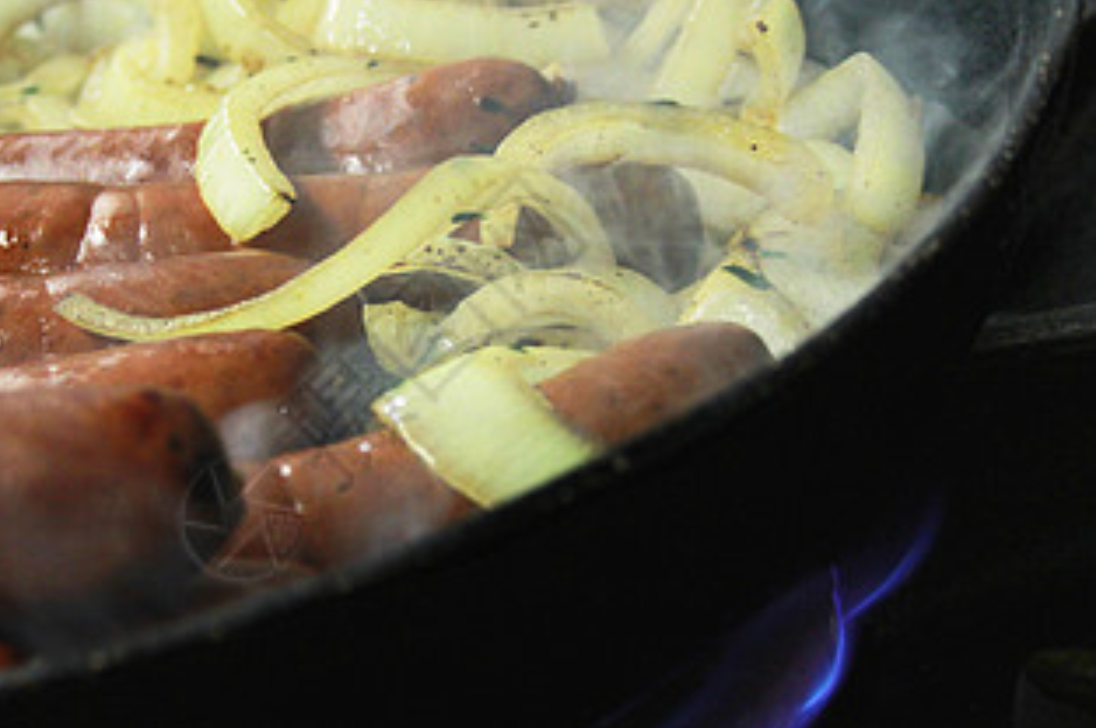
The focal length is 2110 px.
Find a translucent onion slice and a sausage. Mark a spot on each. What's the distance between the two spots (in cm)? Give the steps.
Translucent onion slice: pixel (337, 267), depth ≈ 41.4 cm
Sausage: pixel (414, 498), depth ≈ 35.4 cm
Offset across the image ≈ 4.4 cm
Depth offset = 41.4 - 35.4 = 6.0 cm
Straight-line distance = √(offset across the image² + depth offset²) = √(4.4² + 6.0²) = 7.4 cm
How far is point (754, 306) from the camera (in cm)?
41.9
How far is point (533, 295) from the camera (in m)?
0.415
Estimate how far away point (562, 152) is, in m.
0.433
